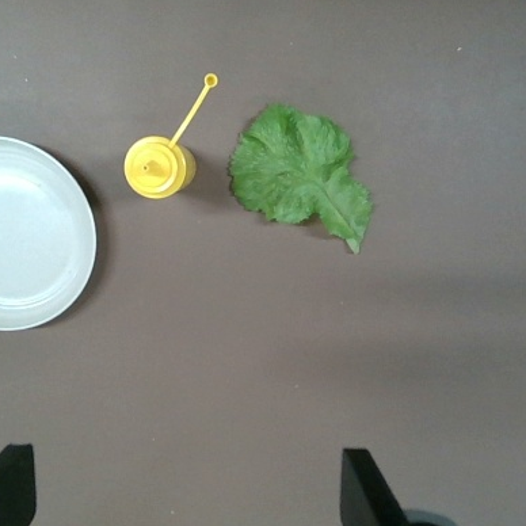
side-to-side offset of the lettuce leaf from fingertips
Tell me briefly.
Roughly 7.9 cm to the right.
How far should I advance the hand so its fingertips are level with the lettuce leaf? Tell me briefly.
The lettuce leaf is 37.8 cm ahead.
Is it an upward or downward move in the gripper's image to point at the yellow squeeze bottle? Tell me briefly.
Camera frame says up.
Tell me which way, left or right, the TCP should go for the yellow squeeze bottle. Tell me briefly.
Left!
